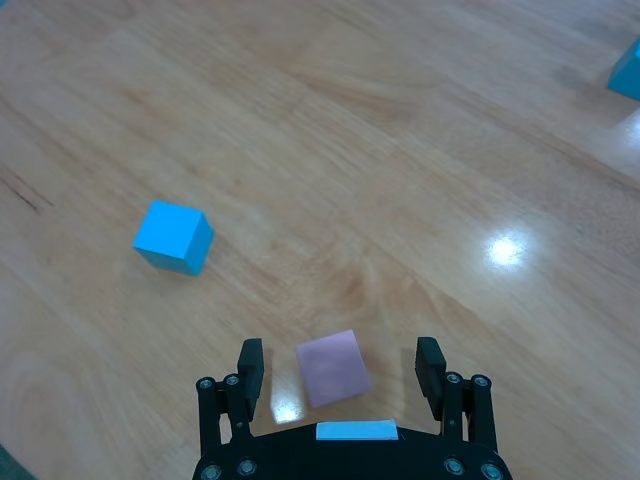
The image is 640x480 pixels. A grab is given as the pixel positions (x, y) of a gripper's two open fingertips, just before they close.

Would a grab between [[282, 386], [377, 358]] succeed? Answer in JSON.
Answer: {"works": true}

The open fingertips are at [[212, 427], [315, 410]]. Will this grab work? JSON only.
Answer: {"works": false, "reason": "finger_hits_object"}

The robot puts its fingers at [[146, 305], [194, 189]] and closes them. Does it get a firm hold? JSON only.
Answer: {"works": true}

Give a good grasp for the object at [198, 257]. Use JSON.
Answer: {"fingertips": [[131, 231], [231, 258]]}

